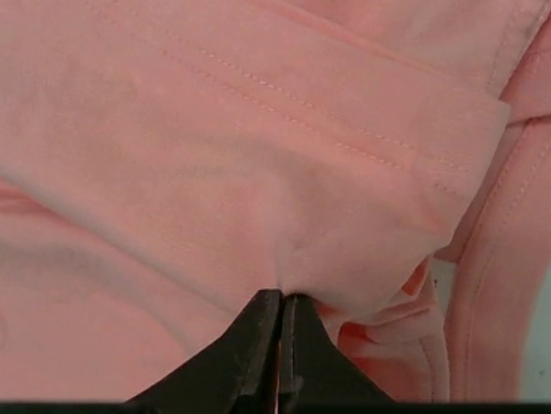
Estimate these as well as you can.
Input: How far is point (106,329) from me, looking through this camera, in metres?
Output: It's roughly 0.238 metres from the lens.
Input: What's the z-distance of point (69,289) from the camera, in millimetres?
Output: 239 millimetres.
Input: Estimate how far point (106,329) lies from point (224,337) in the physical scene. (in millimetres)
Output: I get 144 millimetres.
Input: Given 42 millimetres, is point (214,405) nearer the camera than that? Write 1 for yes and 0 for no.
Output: 0
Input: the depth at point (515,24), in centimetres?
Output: Somewhere near 17.3 centimetres.
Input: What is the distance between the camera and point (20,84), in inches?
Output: About 8.7 inches.
